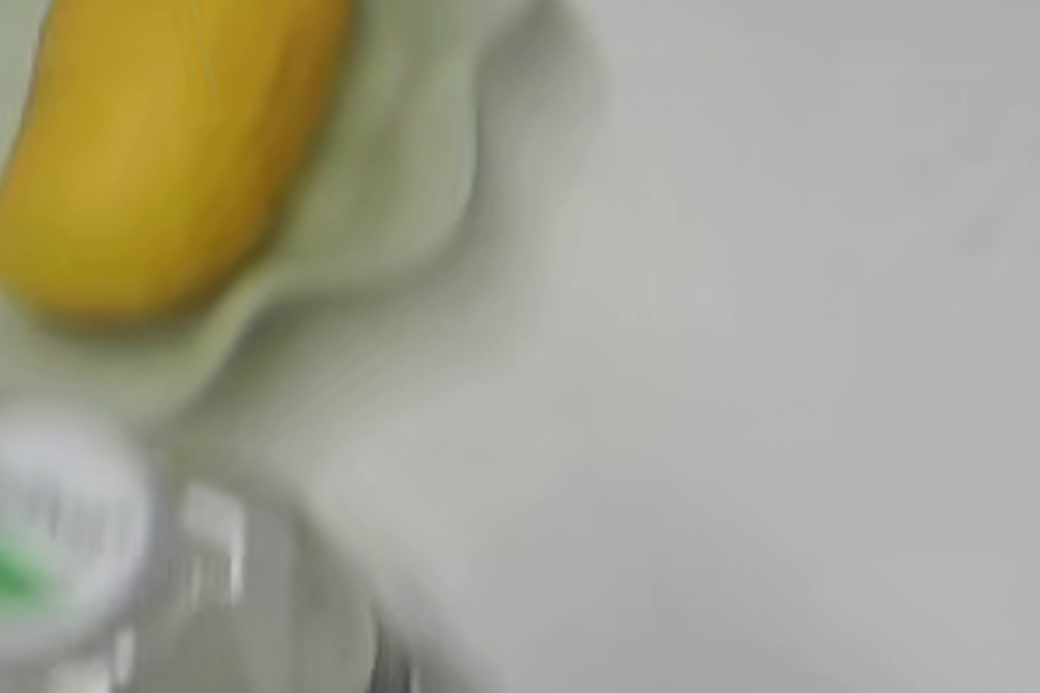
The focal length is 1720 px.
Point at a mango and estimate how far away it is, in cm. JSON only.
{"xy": [194, 36], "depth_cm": 36.3}
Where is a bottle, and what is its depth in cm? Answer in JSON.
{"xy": [162, 621], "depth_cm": 22.5}
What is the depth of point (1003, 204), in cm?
38.6
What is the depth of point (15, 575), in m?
0.204
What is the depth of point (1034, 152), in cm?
39.0
